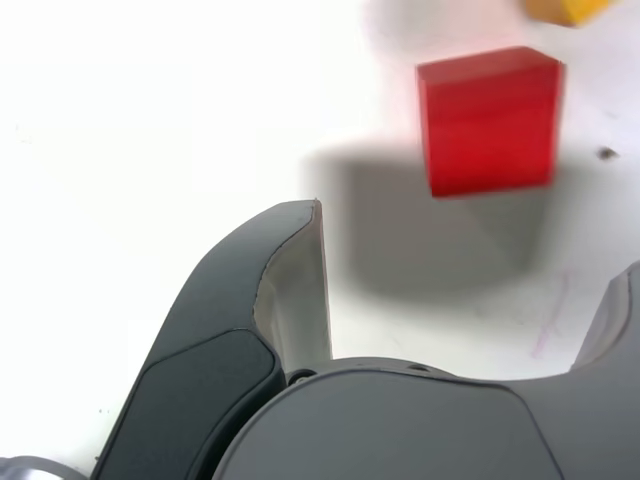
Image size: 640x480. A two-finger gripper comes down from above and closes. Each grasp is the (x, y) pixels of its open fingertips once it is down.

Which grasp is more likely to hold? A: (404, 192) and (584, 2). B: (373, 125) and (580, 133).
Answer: B

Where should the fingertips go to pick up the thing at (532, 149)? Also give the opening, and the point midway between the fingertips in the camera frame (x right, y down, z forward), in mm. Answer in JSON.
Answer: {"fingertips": [[391, 125], [564, 107]], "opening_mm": 63, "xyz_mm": [60, -47, 148]}

